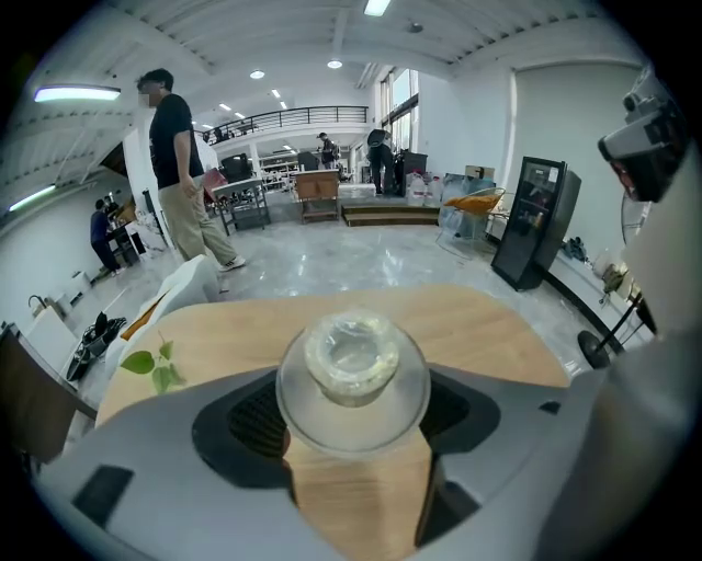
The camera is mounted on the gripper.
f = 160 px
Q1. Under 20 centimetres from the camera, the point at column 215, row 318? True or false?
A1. False.

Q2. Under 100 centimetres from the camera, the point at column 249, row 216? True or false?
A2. False.

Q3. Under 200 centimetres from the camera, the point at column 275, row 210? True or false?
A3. False.

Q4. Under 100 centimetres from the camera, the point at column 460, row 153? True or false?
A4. False.

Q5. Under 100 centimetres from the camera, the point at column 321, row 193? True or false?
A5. False.

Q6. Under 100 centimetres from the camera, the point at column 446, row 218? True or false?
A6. False.

